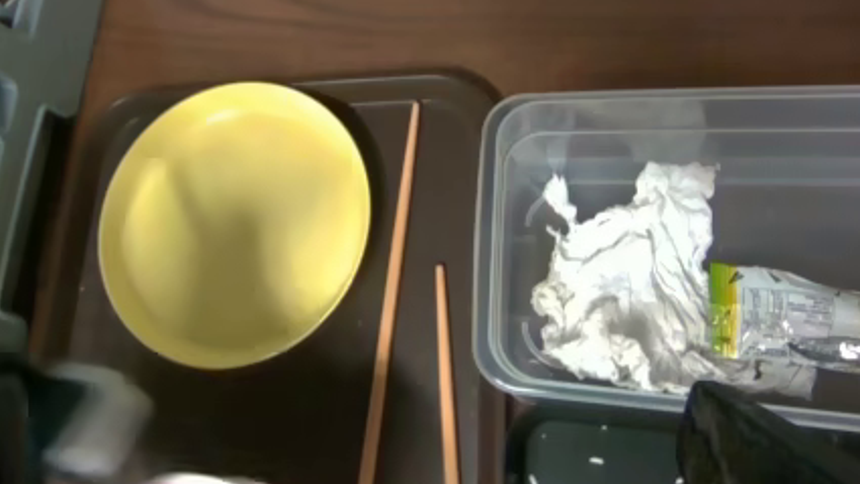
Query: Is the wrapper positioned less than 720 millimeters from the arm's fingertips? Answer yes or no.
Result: yes
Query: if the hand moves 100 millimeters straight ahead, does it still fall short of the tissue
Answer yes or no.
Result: yes
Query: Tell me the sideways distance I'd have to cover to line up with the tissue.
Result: right 140 millimeters
